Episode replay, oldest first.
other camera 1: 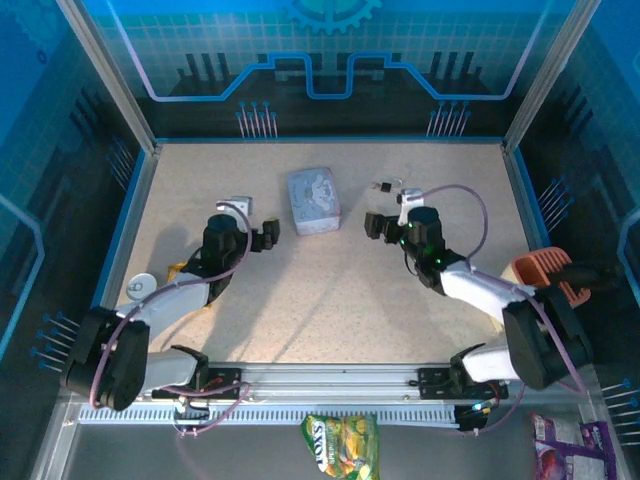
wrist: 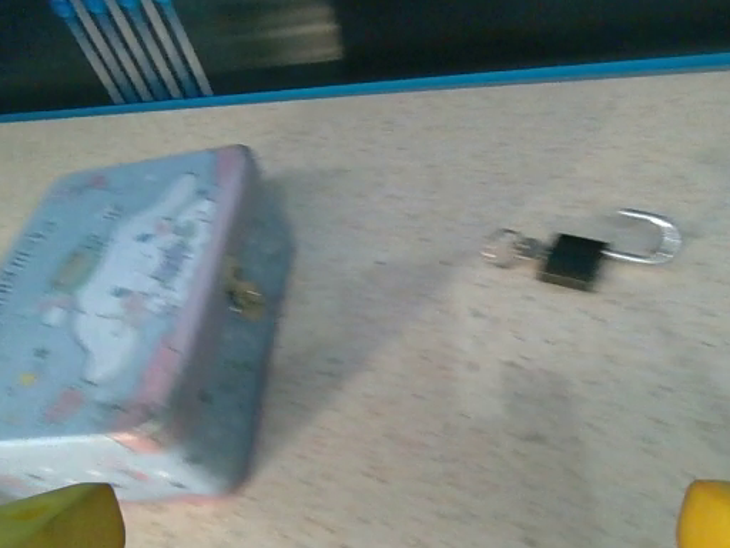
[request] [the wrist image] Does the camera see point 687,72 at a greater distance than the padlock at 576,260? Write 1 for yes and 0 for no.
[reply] 1
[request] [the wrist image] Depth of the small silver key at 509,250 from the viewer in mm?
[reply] 314 mm.
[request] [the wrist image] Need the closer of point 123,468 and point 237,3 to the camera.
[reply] Point 123,468.
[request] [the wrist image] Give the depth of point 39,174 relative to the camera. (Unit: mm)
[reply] 519 mm.
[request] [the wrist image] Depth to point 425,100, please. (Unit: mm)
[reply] 441 mm.
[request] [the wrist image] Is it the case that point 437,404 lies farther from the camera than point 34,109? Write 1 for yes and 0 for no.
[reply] 0
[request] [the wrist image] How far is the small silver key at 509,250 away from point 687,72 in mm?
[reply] 213 mm.
